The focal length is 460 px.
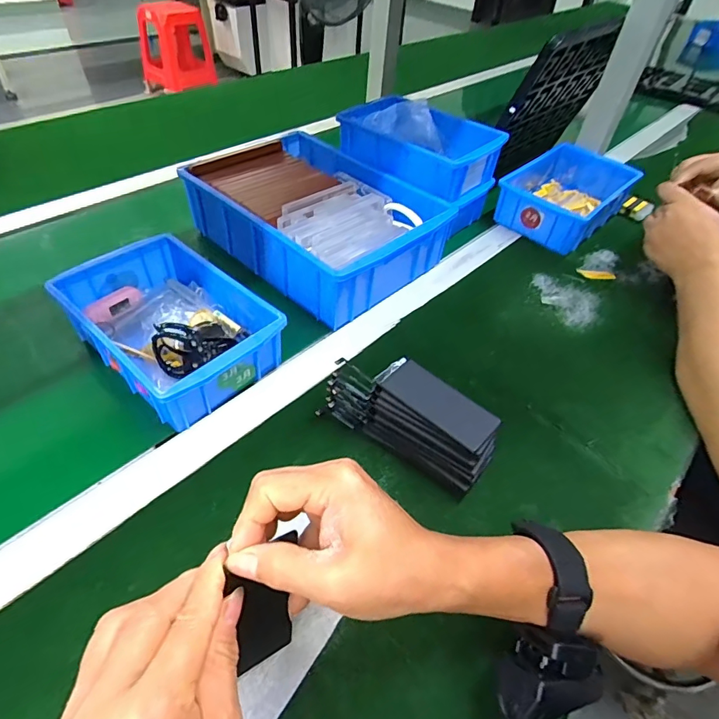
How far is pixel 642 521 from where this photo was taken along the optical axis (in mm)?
375

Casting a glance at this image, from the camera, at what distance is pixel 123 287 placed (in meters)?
0.482

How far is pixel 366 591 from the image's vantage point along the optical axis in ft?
0.695

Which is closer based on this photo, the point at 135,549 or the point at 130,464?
the point at 135,549

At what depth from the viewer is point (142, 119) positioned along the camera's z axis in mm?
887

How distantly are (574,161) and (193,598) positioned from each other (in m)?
0.809

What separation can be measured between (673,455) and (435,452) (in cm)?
23.0

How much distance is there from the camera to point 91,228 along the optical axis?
1.995 ft

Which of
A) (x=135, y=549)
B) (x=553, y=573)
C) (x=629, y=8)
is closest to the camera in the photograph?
(x=553, y=573)

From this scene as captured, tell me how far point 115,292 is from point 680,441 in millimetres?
578

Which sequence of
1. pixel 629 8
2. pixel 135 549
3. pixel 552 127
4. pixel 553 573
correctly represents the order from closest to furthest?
pixel 553 573
pixel 135 549
pixel 629 8
pixel 552 127

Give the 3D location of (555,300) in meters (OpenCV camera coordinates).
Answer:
(0.249, -0.075, 0.580)

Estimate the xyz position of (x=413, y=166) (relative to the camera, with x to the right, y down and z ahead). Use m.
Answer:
(0.067, -0.240, 0.569)

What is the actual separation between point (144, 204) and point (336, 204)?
1.033ft

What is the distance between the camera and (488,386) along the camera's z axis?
0.462m

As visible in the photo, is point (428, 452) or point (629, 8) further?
point (629, 8)

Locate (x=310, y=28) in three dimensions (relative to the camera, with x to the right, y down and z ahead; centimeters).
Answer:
(-14.5, -96.8, 133.6)

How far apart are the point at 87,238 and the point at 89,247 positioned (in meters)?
0.025

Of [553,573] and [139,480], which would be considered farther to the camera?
[139,480]

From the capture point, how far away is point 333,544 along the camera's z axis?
0.223 m

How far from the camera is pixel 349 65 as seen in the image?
4.110 feet

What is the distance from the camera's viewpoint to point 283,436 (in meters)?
0.401

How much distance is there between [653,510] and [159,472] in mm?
410
